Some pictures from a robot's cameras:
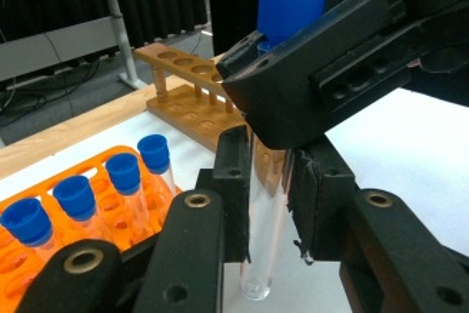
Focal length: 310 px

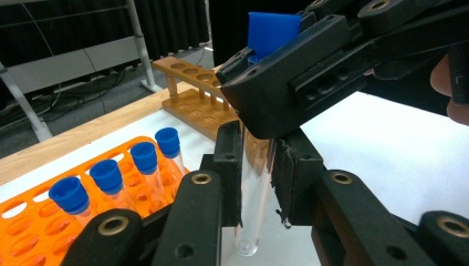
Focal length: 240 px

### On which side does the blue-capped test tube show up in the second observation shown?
Left.

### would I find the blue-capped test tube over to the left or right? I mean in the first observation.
Left.

